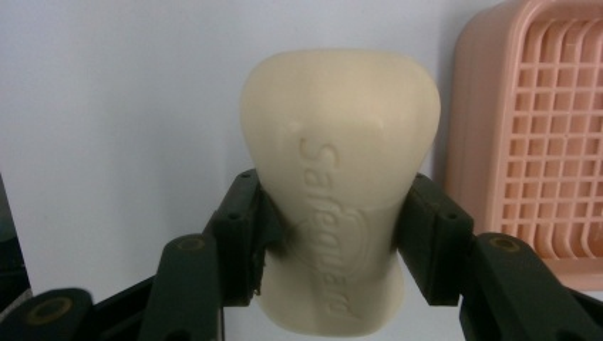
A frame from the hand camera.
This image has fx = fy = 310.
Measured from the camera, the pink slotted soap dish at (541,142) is 14.9 centimeters away.
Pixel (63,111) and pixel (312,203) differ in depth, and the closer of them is pixel (312,203).
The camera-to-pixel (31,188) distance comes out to 14.7 centimeters.
